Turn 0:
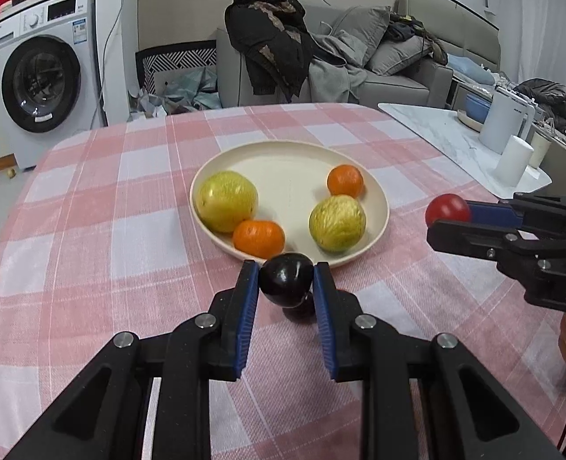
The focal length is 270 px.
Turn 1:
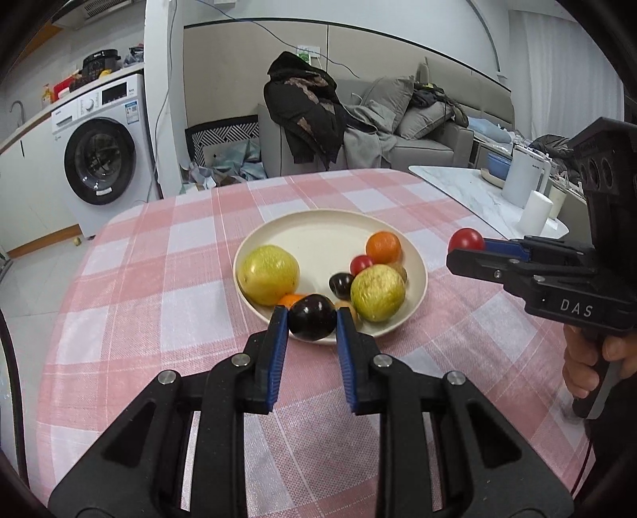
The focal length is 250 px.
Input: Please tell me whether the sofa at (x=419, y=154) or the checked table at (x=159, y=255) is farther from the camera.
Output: Between the sofa at (x=419, y=154) and the checked table at (x=159, y=255), the more distant from the lens is the sofa.
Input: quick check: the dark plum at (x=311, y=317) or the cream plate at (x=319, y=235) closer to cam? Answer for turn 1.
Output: Of the dark plum at (x=311, y=317) and the cream plate at (x=319, y=235), the lower depth value goes to the dark plum.
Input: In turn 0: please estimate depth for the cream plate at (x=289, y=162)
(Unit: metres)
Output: The estimated depth of the cream plate at (x=289, y=162) from the camera is 0.373 m.
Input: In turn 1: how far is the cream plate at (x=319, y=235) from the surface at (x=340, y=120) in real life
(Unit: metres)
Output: Going straight from the surface at (x=340, y=120) to the cream plate at (x=319, y=235) covers 1.169 m.
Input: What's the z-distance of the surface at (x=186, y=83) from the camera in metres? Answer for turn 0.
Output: The surface at (x=186, y=83) lies at roughly 1.748 m from the camera.
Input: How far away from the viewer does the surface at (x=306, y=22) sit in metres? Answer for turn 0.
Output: From the lens, the surface at (x=306, y=22) is about 1.832 m away.
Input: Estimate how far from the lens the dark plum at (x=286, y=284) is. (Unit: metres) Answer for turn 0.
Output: From where the picture was taken, the dark plum at (x=286, y=284) is about 0.122 m away.
